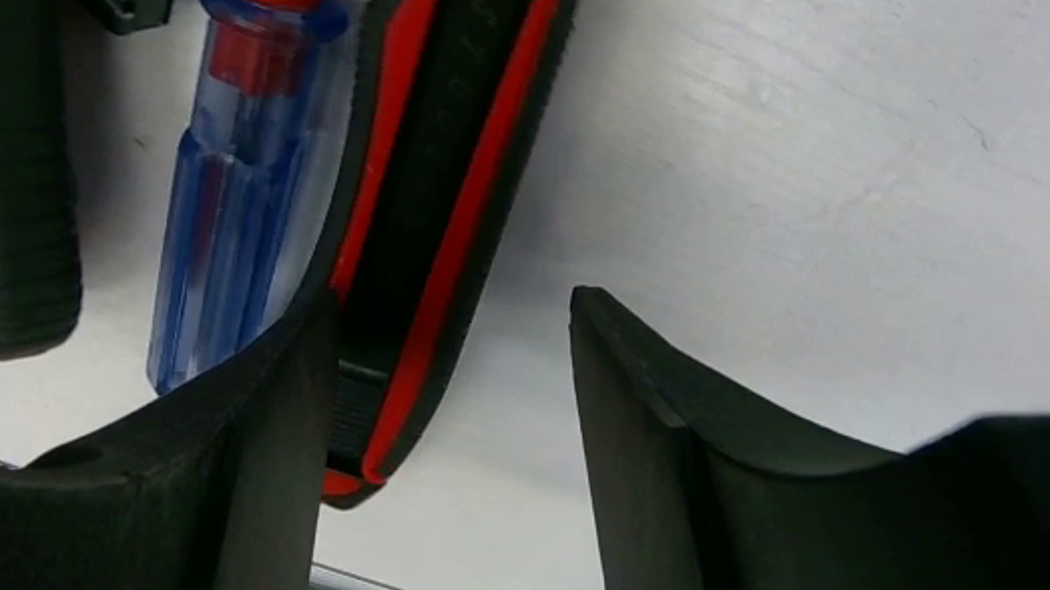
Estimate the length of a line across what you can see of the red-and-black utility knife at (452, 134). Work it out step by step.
Physical span ≈ 2.8 cm
Endpoints: (354, 102), (524, 159)
Apparent span = √((524 - 354)² + (159 - 102)²) = 179 px
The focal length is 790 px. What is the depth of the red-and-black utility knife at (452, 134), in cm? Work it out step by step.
Depth = focal length × physical span / apparent span = 790 × 2.8 / 179 = 12.4 cm
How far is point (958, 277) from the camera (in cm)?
15.1
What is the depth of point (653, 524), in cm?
8.5
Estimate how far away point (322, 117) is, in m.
0.138
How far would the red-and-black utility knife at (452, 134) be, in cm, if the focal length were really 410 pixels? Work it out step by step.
Depth = focal length × physical span / apparent span = 410 × 2.8 / 179 = 6.4 cm
